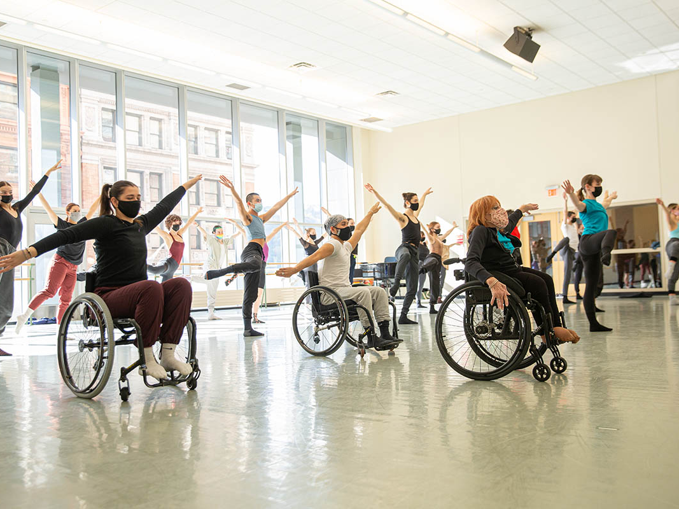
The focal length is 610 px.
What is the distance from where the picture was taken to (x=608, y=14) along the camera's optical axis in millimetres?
8420

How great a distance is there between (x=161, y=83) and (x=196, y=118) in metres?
0.96

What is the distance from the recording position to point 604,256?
5.89 metres

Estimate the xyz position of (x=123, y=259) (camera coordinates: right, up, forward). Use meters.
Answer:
(-1.13, -0.02, 3.17)

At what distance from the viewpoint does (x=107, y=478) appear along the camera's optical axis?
1.84 m

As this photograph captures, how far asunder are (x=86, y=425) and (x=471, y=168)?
12.4m

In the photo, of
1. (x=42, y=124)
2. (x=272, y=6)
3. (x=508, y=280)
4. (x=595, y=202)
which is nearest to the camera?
(x=508, y=280)

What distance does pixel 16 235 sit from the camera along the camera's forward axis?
517 centimetres

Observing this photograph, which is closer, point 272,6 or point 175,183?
point 272,6

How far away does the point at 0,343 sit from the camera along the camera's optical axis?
608 centimetres

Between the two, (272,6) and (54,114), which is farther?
(54,114)

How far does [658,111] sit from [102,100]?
10.1 metres

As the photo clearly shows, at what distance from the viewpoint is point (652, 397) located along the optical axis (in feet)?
8.83

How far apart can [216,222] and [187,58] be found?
3.49 m

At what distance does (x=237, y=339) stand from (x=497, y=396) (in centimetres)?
348

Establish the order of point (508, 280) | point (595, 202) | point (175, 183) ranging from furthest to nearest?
point (175, 183) > point (595, 202) > point (508, 280)

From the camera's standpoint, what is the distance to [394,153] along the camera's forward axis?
50.5 ft

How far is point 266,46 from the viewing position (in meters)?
9.28

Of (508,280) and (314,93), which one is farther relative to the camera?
(314,93)

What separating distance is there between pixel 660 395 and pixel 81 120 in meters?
9.80

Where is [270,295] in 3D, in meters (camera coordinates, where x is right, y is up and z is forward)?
(-1.46, -0.86, 12.80)

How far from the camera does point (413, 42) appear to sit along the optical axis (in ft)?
30.4

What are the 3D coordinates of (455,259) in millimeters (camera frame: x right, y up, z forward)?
(1161, -54, 6132)
